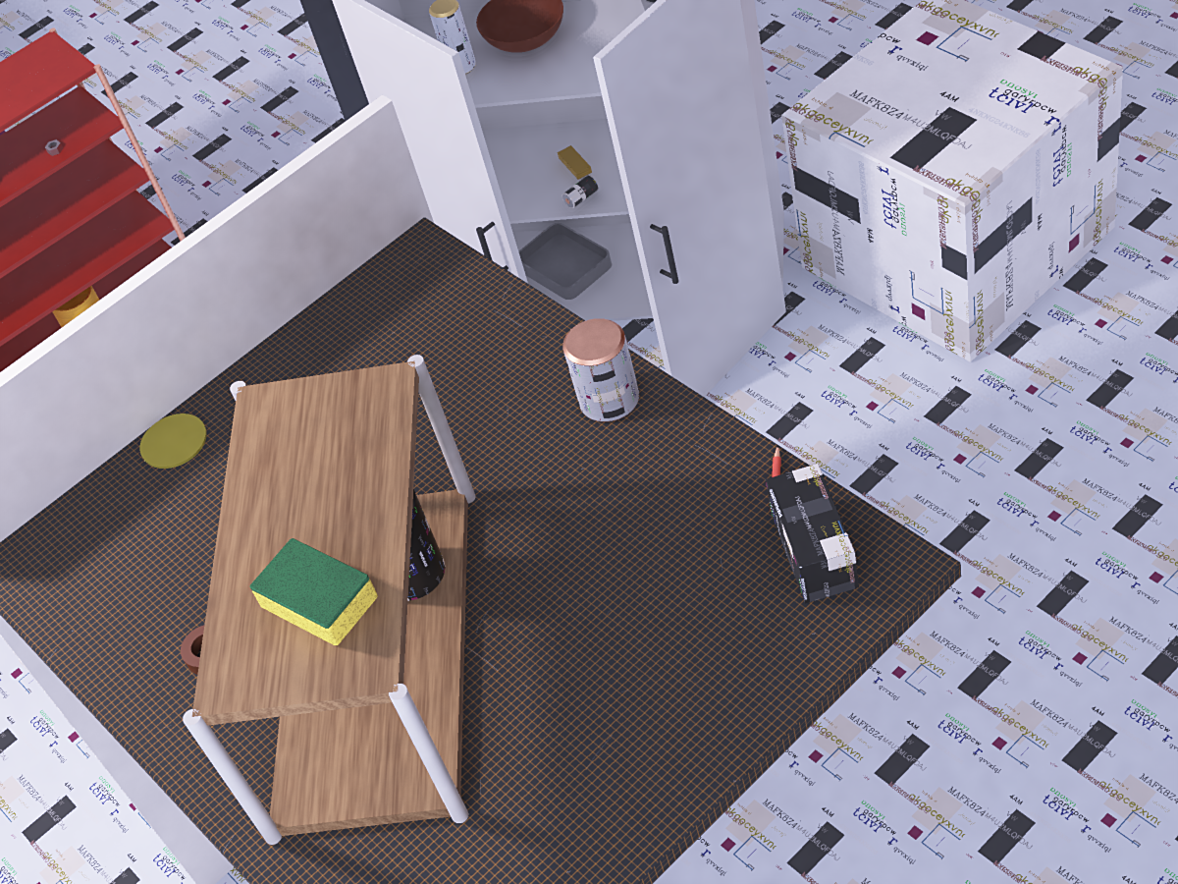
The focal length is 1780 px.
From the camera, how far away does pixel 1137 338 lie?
10.513 ft

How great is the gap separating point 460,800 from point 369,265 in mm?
857

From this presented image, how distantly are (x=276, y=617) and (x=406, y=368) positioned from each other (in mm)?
328

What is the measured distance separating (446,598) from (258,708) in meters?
0.365

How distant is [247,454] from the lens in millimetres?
1880

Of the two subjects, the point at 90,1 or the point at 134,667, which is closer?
the point at 134,667

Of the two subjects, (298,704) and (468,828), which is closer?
(298,704)

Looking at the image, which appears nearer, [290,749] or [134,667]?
[290,749]

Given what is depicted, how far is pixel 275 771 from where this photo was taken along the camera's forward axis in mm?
1889

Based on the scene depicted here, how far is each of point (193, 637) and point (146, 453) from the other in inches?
12.71

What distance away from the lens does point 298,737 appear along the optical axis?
75.25 inches

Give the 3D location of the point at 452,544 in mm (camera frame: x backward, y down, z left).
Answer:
(-2041, 118, 157)

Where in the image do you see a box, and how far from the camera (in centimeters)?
(812, 533), 189.4 centimeters

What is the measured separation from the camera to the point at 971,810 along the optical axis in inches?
105.59

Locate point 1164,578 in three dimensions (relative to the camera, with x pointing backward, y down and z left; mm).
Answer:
(-2877, 220, -931)

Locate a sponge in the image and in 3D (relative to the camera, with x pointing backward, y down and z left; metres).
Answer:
(314, 591), at (-1.699, 0.143, 0.262)

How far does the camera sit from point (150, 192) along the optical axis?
4004 mm

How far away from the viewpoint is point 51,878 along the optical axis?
2.907 metres

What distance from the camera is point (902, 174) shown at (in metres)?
3.021
